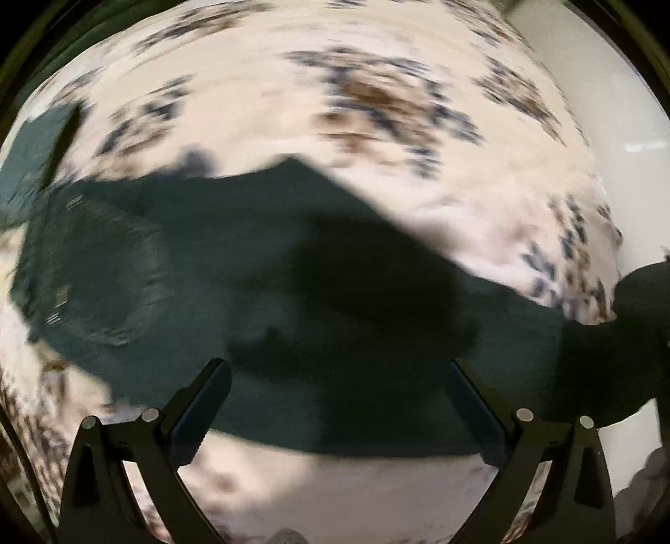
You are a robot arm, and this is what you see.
(1) Can you estimate how far the floral bed cover at 377,83 is from the dark green pants at 293,267, in cm?
Solution: 23.1 centimeters
(2) Roughly how much farther back than the spot at pixel 344,437 is the floral bed cover at 377,83, in cm?
Solution: 5.4 centimeters
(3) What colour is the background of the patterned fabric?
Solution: Cream or off-white
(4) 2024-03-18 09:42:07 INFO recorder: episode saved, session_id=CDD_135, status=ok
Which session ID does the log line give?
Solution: CDD_135
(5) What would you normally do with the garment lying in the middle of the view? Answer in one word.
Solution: Wear
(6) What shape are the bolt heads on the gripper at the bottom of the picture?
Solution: The bolt heads are round.
